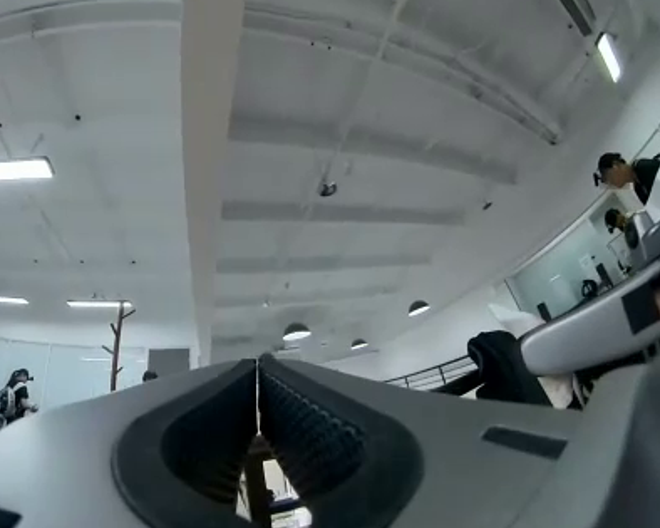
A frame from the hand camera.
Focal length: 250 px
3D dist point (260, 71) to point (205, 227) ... 1.70 m
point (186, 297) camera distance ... 5.51 m
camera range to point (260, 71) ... 1.96 m
